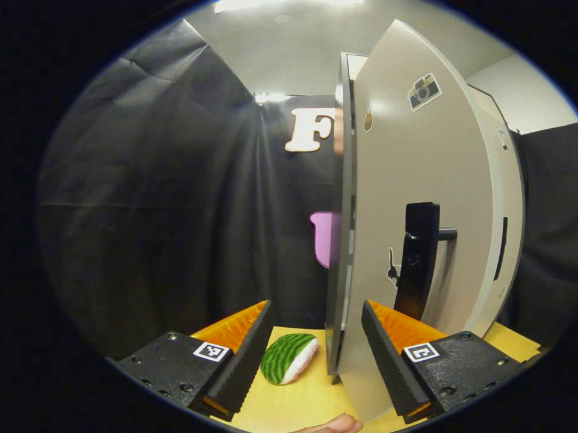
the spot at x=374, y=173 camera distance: 0.24 m
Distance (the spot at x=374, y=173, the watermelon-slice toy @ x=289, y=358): 0.57 m
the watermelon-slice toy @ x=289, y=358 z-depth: 0.41 m
